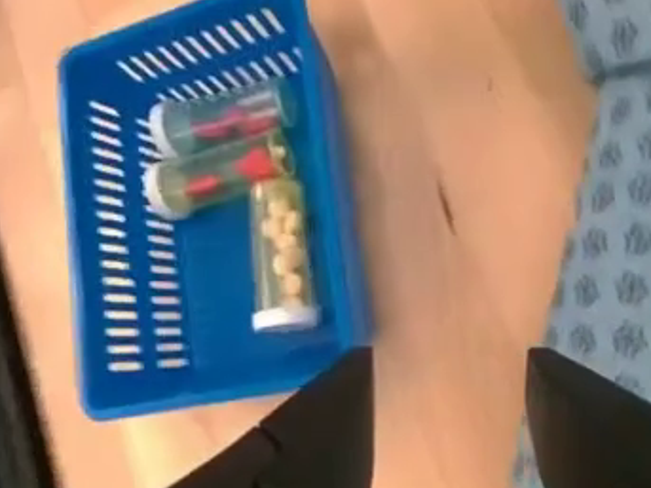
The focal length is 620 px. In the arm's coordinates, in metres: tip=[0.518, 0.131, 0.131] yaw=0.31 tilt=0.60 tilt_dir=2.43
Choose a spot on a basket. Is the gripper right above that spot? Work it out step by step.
Basket: pixel (171, 352)
Going straight down, the gripper lands at: (548, 365)
Offset right in the image ≈ -0.159 m
Offset up in the image ≈ 0.006 m
Image right, in the arm's axes = (cos(yaw), sin(yaw)) = (cos(0.31), sin(0.31)) = (0.952, 0.305)
Image up, in the arm's axes = (-sin(yaw), cos(yaw)) = (-0.305, 0.952)
Move = offset right · image right + offset up · image up = -0.159 · (0.952, 0.305) + 0.006 · (-0.305, 0.952) = (-0.153, -0.043) m
New position = tip + move = (0.518, 0.131) + (-0.153, -0.043) = (0.365, 0.088) m
Distance to move = √((-0.153)² + (-0.043)²) = 0.159 m
Lined up (within 0.02 m)? 0.159 ≥ 0.02, so no
